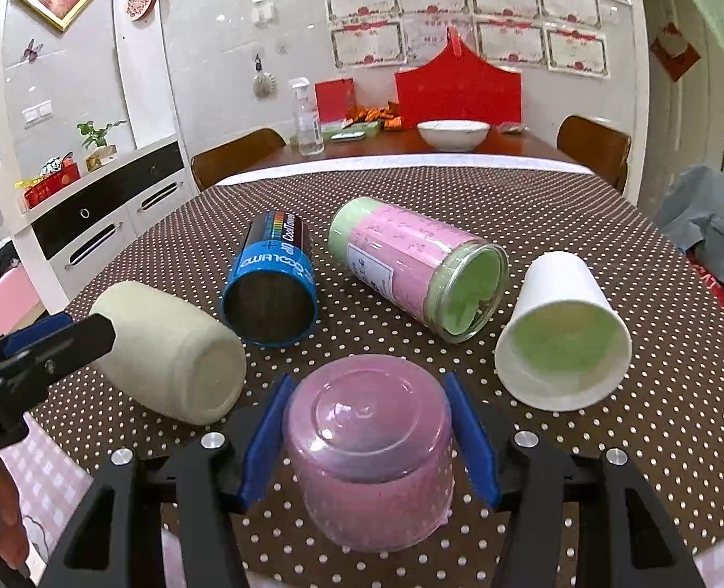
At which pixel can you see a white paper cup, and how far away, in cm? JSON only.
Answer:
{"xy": [563, 339], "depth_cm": 16.9}

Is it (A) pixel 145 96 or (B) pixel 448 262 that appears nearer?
(B) pixel 448 262

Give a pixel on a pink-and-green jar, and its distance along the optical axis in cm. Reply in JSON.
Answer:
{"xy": [415, 264], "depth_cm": 19.2}

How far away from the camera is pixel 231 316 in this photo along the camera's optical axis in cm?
20.9

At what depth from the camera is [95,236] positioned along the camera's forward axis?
0.906 meters

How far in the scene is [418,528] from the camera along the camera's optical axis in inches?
3.90

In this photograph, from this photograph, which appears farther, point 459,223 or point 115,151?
point 115,151

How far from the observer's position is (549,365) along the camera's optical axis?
0.172 meters

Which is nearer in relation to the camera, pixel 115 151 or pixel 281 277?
pixel 281 277

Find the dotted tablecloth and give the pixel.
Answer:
(657,445)

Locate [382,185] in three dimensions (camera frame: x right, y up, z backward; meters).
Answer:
(0.032, 0.170, -0.491)

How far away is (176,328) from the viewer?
0.155 meters

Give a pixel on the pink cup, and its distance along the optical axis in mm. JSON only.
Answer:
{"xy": [370, 452], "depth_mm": 83}

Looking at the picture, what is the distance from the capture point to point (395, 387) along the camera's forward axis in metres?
0.100

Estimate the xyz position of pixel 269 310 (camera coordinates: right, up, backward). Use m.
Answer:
(-0.063, -0.011, -0.215)

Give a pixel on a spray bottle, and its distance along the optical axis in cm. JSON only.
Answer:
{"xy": [305, 119], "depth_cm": 75.0}

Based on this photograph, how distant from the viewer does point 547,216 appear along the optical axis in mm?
344

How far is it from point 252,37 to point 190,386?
1.440 metres

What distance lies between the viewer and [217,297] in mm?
293

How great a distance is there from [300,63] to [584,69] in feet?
3.693

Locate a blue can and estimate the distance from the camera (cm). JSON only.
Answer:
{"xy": [272, 285], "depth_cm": 20.7}

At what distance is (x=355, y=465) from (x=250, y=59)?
1489 mm

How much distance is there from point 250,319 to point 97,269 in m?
1.175
